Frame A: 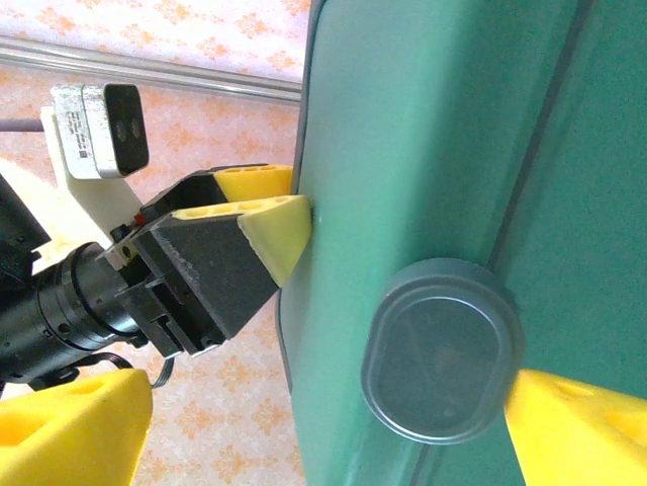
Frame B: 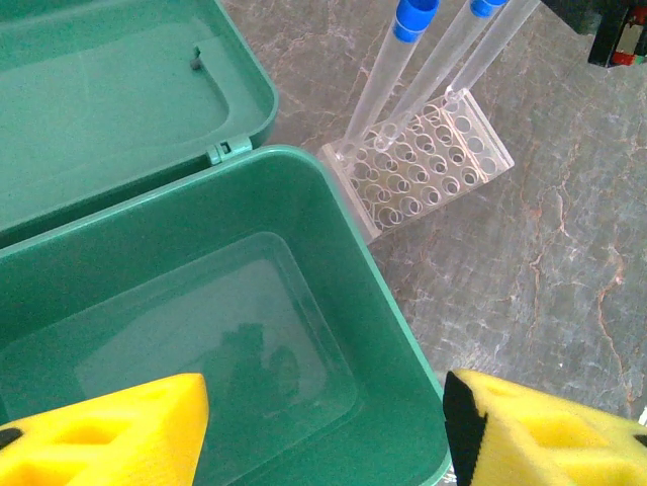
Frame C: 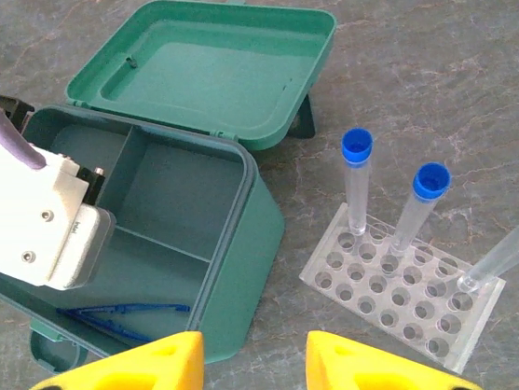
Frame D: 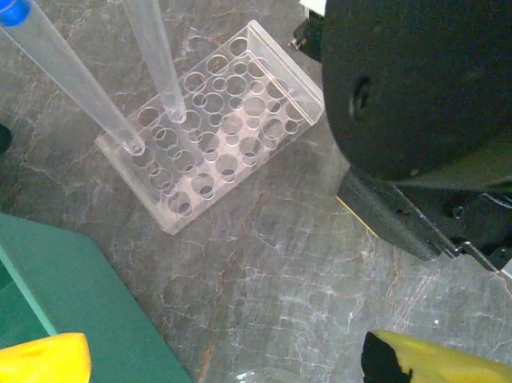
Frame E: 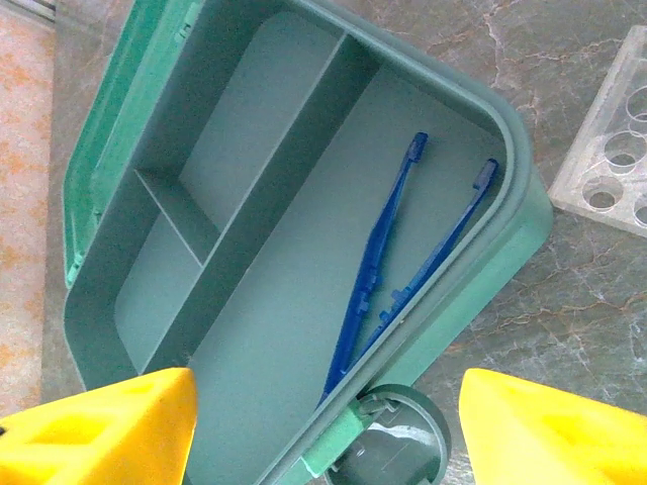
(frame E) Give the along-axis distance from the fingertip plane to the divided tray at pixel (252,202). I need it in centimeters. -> ~7.7 cm
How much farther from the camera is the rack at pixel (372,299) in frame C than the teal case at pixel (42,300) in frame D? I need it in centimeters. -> 17.6 cm
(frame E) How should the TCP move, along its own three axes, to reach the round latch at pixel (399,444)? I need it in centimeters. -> Right by 2.4 cm; down by 4.7 cm; forward by 1.9 cm
